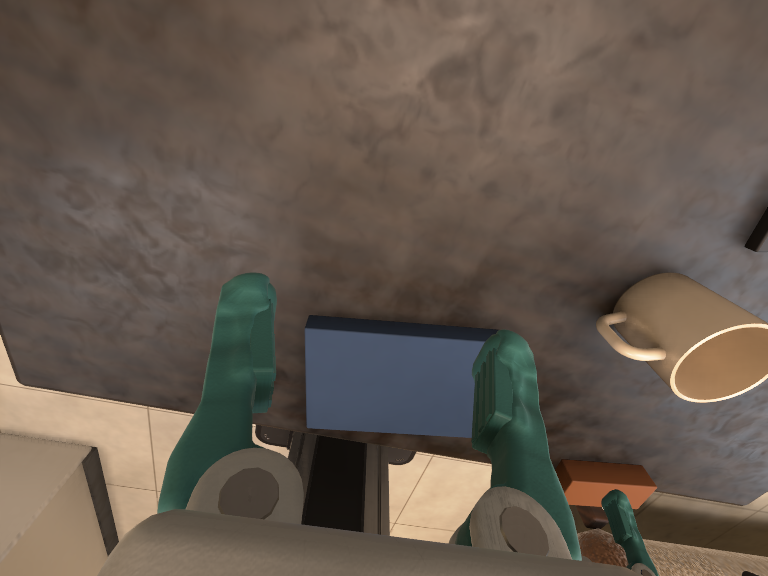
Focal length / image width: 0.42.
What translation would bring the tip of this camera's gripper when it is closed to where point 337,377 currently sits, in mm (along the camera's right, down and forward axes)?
(-52, 89, 269)

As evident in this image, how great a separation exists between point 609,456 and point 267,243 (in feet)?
1.865

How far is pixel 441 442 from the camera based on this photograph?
0.493 metres

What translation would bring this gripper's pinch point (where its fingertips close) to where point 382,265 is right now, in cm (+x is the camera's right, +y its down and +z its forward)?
(-0.1, -3.7, 22.6)

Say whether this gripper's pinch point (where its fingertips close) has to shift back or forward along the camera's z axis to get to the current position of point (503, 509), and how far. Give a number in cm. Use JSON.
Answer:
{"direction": "back", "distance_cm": 5.6}

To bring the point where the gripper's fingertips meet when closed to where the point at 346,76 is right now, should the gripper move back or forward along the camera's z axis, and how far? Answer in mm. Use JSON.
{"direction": "forward", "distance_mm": 144}

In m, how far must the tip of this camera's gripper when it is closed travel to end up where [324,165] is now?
0.220

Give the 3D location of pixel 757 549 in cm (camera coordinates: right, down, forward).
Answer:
(181.6, 127.2, 166.2)

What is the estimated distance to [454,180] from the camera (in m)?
0.306

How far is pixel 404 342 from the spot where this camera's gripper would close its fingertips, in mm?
249

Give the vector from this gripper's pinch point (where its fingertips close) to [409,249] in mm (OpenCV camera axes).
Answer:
(26, -52, 218)

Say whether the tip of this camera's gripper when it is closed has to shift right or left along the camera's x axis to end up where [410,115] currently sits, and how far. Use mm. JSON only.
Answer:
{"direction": "right", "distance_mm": 23}

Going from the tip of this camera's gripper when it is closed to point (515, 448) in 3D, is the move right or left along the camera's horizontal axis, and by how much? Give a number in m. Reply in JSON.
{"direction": "right", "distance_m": 0.033}

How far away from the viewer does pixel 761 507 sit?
1.469 m

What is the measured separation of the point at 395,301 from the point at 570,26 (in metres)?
0.269

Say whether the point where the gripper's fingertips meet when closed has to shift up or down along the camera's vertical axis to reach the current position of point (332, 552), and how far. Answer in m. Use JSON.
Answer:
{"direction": "down", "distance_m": 0.017}

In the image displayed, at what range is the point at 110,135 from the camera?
0.286 m

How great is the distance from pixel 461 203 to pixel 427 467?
1256 mm

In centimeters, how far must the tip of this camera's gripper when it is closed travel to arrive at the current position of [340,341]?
25.1

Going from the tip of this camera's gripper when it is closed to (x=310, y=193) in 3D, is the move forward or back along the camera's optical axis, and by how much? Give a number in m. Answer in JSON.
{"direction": "forward", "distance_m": 0.189}
